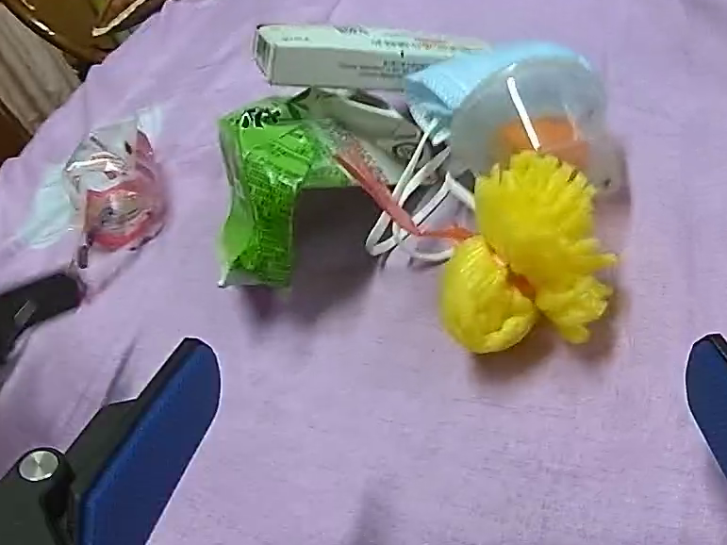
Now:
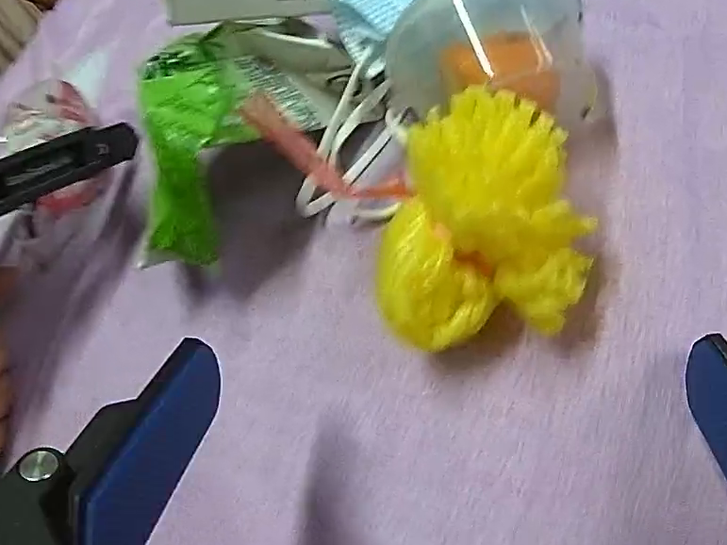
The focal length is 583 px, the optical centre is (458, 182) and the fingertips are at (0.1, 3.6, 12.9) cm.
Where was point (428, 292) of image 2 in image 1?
[485, 304]
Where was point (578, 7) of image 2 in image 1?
[604, 98]
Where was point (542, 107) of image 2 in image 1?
[578, 169]
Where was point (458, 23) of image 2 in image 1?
[511, 104]
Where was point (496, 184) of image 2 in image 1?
[545, 218]
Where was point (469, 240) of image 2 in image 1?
[521, 263]
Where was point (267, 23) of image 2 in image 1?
[345, 93]
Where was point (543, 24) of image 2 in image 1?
[578, 109]
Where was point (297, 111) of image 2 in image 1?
[371, 167]
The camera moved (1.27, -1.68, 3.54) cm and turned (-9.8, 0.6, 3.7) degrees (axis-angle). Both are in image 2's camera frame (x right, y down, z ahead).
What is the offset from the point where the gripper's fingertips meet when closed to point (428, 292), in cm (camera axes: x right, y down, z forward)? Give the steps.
Same point in image 1: (485, 304)
Lens distortion: small
Without the rotation = (485, 304) rotated by (9.8, -0.6, -3.7) degrees = (483, 201)
Parallax in y = 201 - 292 = -91 px
Pixels from centre = 201 - 182 = 19 px
Depth = (focal length · move down - pixels from centre · move ahead) / parallax = (583 · (-1.68) - 19 · 3.54) / (-91) = (-979.44 - 67.26) / (-91) = -1046.7 / (-91) = 11.5 cm
Right of the camera = (x - centre x) · depth / focal length = (428 - 458) · 11.5 / 583 = -0.6 cm
Down from the camera = (y - centre y) · depth / focal length = (292 - 182) · 11.5 / 583 = 2.2 cm
From the fingertips = (right, down, depth) - fingertips = (-0.6, 2.2, 11.5) - (0.1, 3.6, 12.9) = (-0.7, -1.4, -1.4) cm
If I closed now, would that point be between the fingertips? maybe
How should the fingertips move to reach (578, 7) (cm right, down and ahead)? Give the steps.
Same point in image 1: (604, 98)
Lens distortion: too large to triangulate
Estimated depth ≈ 15.3 cm
Right of the camera ≈ 3.3 cm
Down from the camera ≈ -4.8 cm
From the fingertips = (right, down, depth) - fingertips = (3.3, -4.8, 15.3) - (0.1, 3.6, 12.9) = (3.2, -8.4, 2.4) cm
If I closed now, would that point be between the fingertips? no
